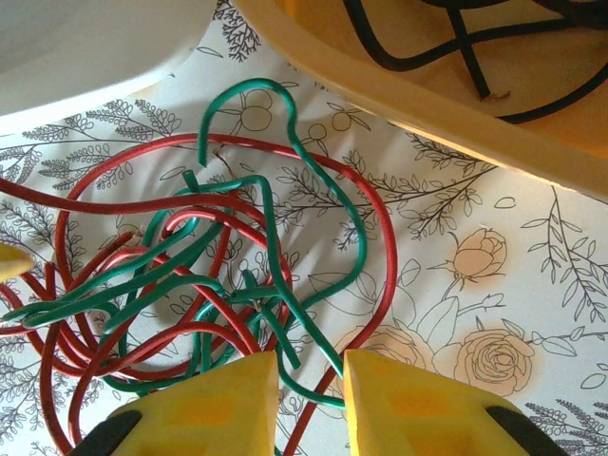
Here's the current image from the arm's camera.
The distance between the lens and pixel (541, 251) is 12.7 cm.
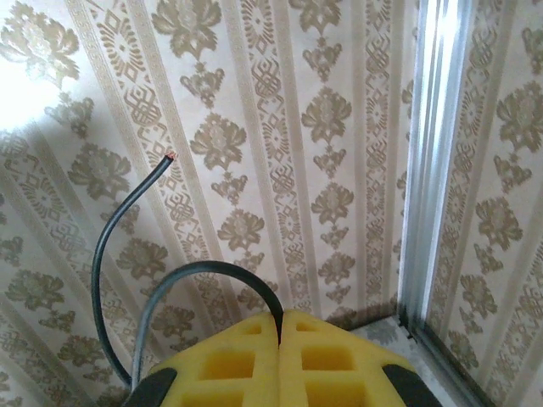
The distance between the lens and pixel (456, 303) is 53.9 cm.
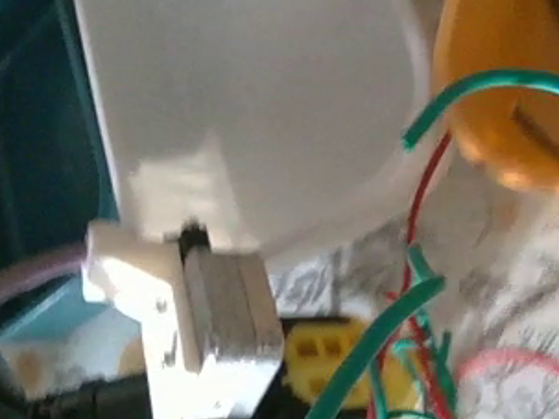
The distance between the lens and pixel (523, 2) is 29.3 cm.
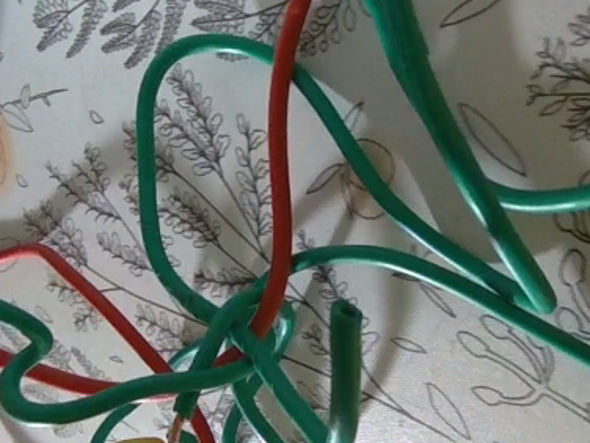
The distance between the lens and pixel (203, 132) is 12.1 cm.
